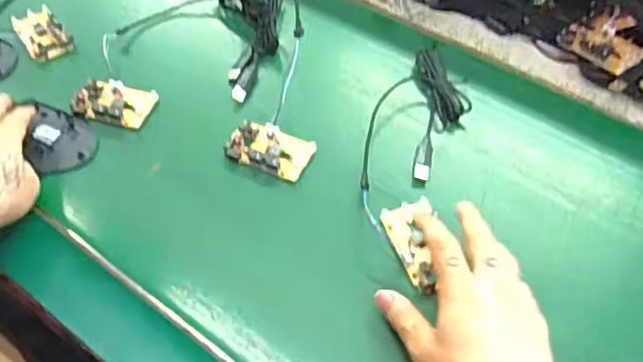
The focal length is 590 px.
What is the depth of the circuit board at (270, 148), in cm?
54.1
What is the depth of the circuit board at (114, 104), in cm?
58.0
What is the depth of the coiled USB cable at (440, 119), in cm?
56.0
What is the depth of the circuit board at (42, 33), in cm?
65.1
